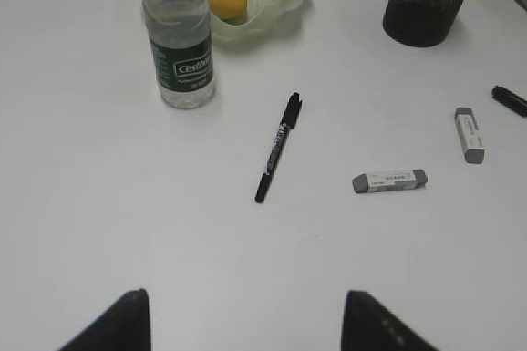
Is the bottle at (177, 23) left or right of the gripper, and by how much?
55 mm to the left.

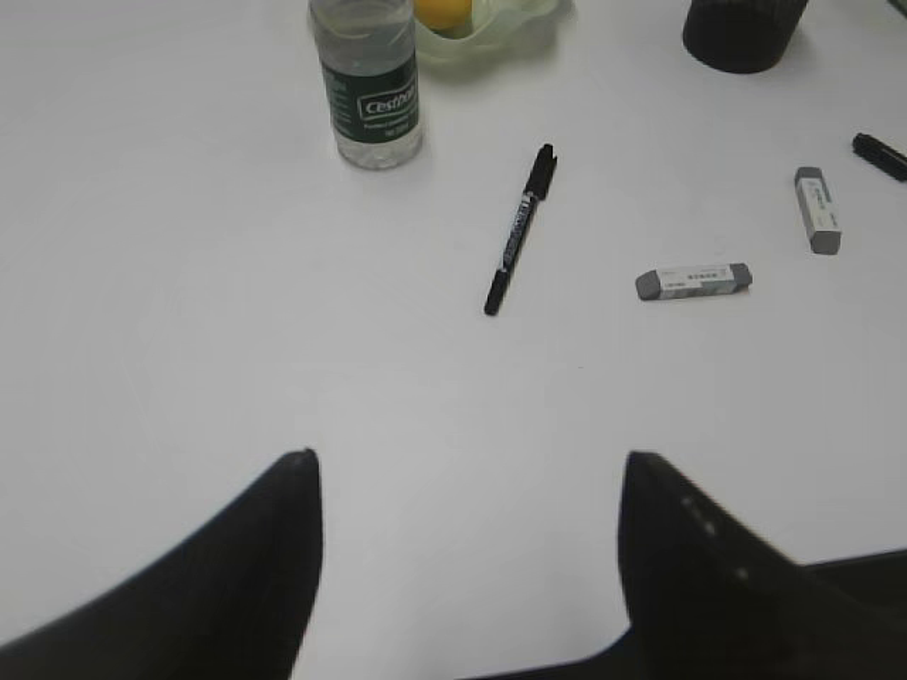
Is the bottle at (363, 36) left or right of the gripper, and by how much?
55 mm to the left.

